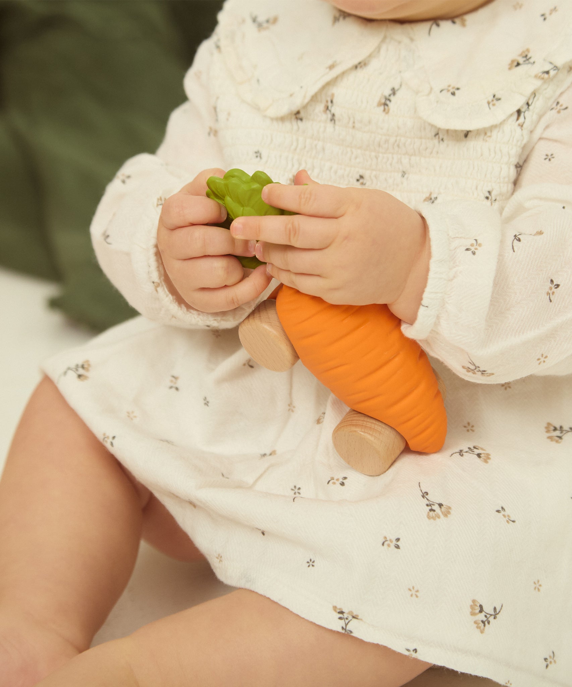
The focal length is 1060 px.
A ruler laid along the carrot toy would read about 14.3 cm.
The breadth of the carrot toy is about 5.3 cm.
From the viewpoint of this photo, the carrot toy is 42.9 cm away.
